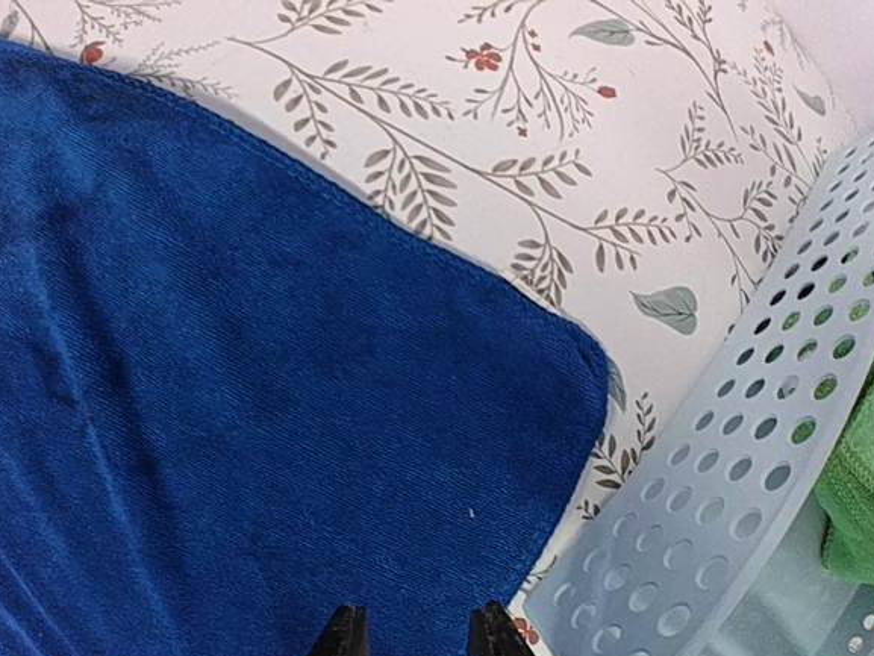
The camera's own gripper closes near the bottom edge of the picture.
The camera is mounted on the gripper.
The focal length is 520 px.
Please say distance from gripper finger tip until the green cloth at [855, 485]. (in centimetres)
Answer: Looks like 17.3 centimetres.
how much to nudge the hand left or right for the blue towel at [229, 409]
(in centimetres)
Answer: Approximately 5.8 centimetres to the left.
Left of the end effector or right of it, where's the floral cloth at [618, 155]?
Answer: It's right for the floral cloth at [618, 155].
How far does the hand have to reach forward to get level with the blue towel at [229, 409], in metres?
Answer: The blue towel at [229, 409] is 0.071 metres ahead.
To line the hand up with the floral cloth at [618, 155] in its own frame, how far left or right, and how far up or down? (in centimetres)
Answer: Move the gripper 7.8 centimetres to the right and 8.3 centimetres up.
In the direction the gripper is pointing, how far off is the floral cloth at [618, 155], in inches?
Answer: Approx. 5.1 inches.
